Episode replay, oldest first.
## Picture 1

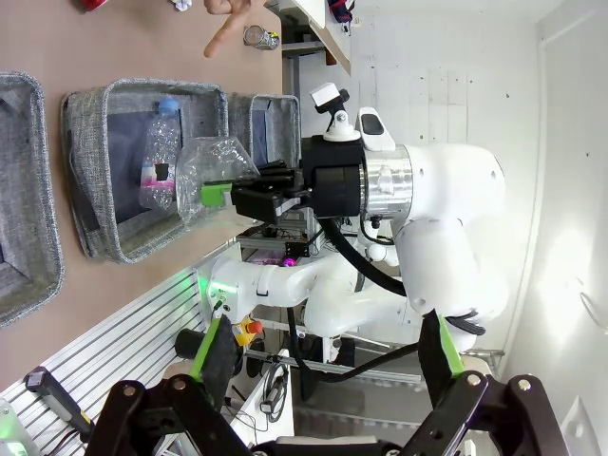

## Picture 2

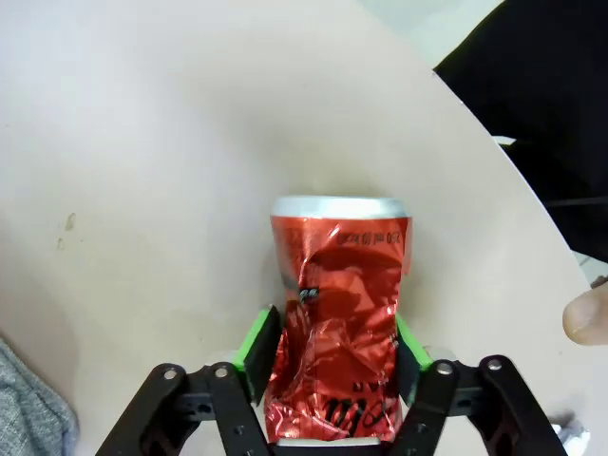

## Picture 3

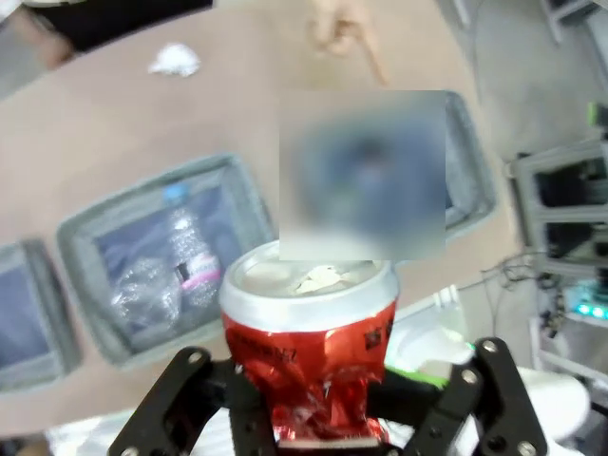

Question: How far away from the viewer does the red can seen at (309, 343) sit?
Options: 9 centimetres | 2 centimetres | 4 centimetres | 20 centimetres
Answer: 9 centimetres

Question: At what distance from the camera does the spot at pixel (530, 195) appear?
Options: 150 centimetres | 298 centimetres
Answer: 150 centimetres

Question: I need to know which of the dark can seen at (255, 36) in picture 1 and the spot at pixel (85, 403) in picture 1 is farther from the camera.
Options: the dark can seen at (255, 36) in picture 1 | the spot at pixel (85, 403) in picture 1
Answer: the dark can seen at (255, 36) in picture 1

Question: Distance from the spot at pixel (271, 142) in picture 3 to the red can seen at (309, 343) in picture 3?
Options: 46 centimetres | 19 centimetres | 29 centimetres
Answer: 46 centimetres

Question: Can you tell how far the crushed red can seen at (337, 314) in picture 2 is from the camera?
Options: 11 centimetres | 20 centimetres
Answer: 11 centimetres

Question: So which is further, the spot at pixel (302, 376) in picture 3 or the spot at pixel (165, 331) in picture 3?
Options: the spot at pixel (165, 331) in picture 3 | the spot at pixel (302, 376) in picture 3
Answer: the spot at pixel (165, 331) in picture 3

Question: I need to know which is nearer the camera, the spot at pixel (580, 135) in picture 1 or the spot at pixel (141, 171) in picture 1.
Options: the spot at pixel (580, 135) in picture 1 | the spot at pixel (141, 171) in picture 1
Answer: the spot at pixel (141, 171) in picture 1

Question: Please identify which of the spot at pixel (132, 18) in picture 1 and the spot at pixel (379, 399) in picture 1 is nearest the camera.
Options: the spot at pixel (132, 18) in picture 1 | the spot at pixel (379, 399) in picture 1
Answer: the spot at pixel (132, 18) in picture 1

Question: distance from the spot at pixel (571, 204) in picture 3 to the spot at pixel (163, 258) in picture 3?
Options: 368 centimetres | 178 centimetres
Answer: 178 centimetres

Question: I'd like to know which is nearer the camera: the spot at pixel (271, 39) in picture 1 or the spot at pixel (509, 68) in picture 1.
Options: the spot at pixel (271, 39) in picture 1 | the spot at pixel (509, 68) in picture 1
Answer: the spot at pixel (271, 39) in picture 1

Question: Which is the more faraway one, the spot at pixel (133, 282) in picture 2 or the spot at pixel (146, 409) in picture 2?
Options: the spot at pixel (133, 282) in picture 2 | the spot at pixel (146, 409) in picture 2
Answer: the spot at pixel (133, 282) in picture 2

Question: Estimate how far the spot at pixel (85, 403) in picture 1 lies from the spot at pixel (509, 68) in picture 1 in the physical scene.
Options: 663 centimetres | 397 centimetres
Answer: 397 centimetres

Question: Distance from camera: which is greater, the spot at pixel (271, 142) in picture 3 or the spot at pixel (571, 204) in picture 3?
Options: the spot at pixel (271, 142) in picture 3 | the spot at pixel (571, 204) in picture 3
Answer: the spot at pixel (571, 204) in picture 3

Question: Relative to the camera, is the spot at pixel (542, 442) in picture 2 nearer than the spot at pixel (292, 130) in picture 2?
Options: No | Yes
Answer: Yes

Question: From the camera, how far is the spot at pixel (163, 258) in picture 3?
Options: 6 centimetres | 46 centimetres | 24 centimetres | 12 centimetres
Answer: 46 centimetres

